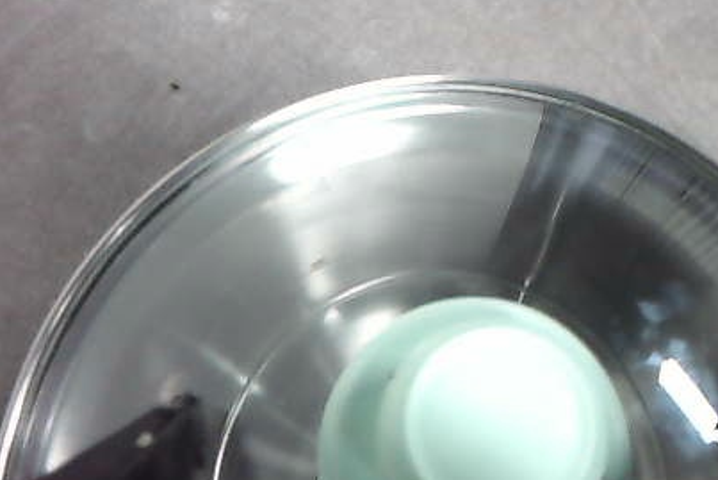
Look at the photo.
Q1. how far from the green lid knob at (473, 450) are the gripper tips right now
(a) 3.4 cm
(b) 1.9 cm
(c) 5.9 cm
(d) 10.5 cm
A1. (b)

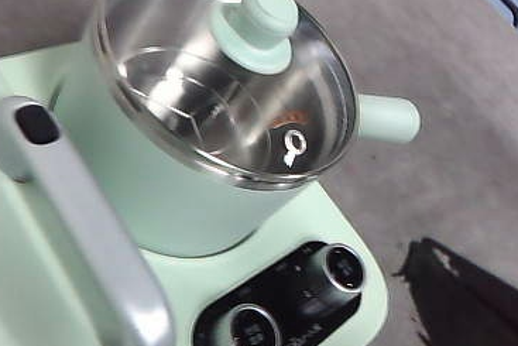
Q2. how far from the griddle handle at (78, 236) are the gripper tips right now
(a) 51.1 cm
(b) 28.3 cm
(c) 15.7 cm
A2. (c)

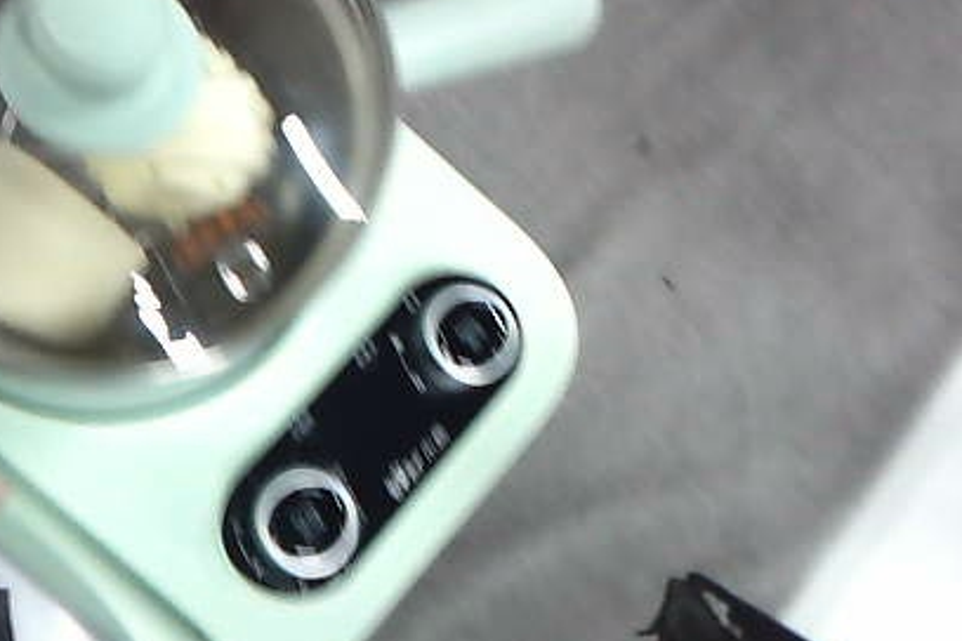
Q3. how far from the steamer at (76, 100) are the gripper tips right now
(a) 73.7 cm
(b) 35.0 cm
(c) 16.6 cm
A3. (c)

